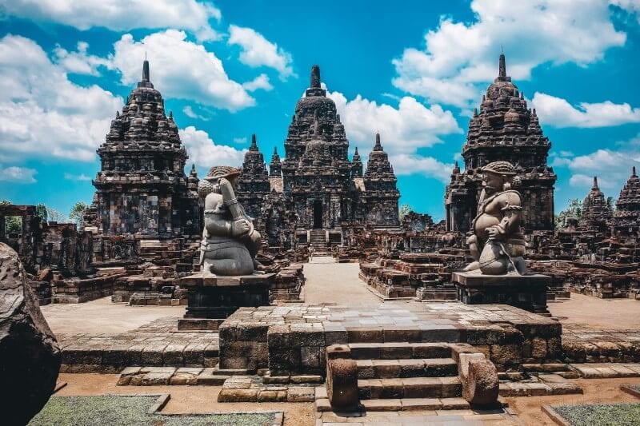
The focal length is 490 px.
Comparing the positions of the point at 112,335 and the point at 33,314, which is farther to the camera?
the point at 112,335

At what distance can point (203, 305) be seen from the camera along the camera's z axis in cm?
736

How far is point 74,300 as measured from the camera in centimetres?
1220

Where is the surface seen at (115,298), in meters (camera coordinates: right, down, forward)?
(-4.98, 2.08, 12.03)

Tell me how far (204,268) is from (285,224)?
2986cm

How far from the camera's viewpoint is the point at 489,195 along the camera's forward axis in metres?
8.16

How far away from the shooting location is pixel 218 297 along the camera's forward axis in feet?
24.3

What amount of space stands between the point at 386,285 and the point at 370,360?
733cm

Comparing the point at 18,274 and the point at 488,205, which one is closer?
the point at 18,274

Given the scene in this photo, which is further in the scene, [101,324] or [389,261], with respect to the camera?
[389,261]

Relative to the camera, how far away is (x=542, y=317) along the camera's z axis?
604 cm

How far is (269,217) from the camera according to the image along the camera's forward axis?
36188 millimetres

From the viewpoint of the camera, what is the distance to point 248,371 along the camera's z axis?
545cm

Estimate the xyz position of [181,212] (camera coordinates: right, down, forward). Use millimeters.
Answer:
(-9058, -52, 32250)

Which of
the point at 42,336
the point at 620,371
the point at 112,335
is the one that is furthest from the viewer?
the point at 112,335

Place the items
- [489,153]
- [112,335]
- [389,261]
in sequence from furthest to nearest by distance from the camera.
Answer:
[489,153], [389,261], [112,335]

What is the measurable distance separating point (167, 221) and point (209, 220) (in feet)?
80.5

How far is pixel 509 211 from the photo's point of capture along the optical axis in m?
7.72

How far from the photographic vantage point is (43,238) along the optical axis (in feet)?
48.3

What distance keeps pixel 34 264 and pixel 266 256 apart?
679 cm

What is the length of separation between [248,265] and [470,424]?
4244 mm

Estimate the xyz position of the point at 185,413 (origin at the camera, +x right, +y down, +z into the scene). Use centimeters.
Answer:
(-122, 182, 449)

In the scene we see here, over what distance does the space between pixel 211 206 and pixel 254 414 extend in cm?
369
